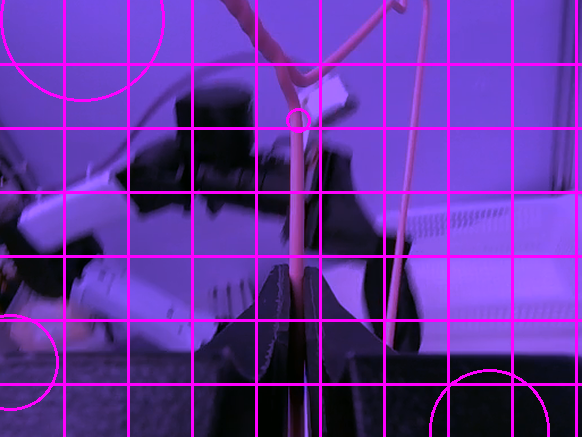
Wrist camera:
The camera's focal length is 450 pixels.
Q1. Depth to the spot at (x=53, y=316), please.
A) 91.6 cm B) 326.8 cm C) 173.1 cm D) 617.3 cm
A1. A

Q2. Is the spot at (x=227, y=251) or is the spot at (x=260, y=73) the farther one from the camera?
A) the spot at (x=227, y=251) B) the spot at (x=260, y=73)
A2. A

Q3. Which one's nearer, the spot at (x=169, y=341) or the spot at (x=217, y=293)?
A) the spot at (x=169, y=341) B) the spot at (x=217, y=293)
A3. A

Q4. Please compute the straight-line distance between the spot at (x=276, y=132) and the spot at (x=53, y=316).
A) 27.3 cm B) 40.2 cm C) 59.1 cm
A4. C

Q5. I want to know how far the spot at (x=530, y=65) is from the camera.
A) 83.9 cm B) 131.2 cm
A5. A

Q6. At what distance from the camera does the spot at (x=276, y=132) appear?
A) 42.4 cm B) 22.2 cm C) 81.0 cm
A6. C

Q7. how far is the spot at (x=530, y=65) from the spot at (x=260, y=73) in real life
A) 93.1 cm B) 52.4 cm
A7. B

